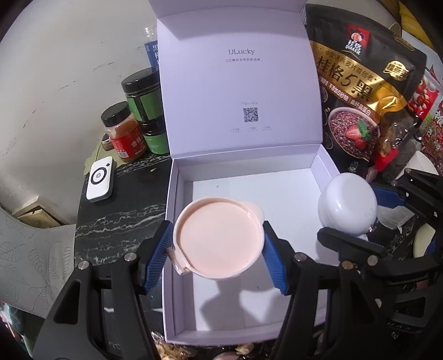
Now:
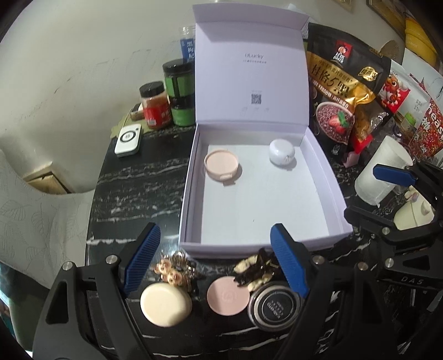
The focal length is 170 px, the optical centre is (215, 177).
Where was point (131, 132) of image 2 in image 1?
[102, 169]
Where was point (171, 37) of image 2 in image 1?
[135, 42]
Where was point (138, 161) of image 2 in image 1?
[114, 208]
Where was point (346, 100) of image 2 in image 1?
[368, 105]
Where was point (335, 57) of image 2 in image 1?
[348, 47]
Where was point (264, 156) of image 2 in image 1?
[267, 188]
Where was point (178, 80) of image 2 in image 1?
[143, 99]
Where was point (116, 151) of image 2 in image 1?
[88, 197]
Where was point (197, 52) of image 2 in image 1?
[161, 58]
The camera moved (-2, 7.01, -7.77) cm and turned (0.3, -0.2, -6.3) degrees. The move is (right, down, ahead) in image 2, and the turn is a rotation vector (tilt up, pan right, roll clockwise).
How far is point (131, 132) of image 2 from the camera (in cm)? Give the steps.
In image 1: (102, 169)
Lens distortion: too large to triangulate
Depth by eye: about 36.7 cm
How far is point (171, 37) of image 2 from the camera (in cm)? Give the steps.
In image 1: (135, 42)
Lens distortion: too large to triangulate
Depth by eye: about 32.6 cm
